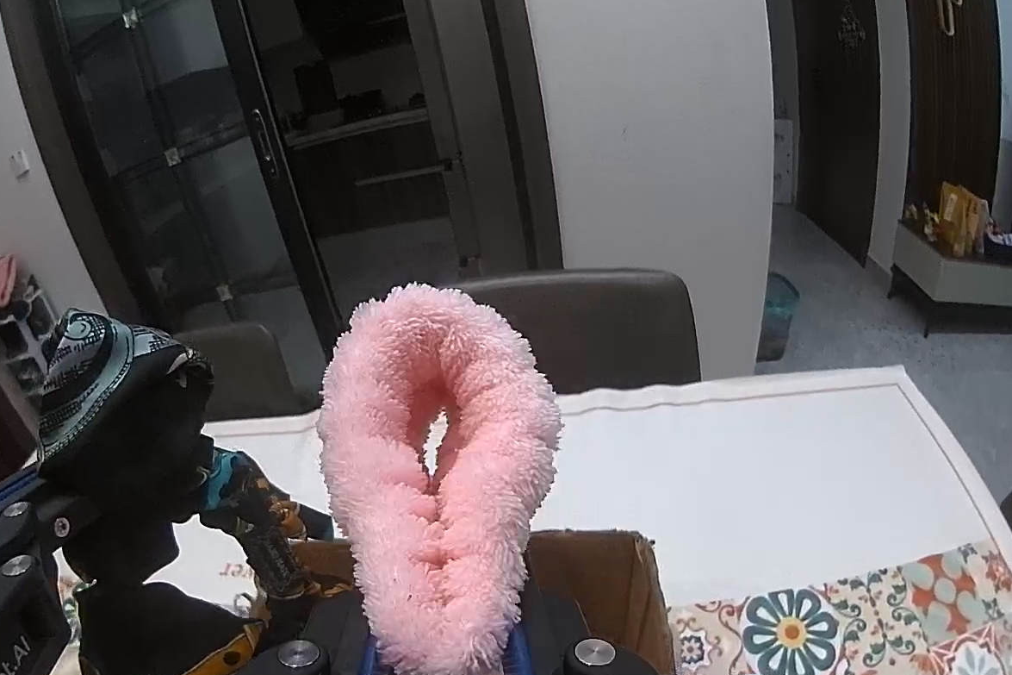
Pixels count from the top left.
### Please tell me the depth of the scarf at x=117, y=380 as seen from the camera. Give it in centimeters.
That's 11.7 cm.

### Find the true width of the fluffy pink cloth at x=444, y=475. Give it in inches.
Best guess: 1.5 in.

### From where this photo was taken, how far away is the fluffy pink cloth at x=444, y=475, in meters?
Around 0.107 m.

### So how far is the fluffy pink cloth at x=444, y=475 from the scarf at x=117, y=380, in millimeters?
I get 86 mm.

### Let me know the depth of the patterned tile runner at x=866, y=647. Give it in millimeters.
The camera is 305 mm from the patterned tile runner at x=866, y=647.

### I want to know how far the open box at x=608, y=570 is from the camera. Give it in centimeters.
Close to 31.3 cm.

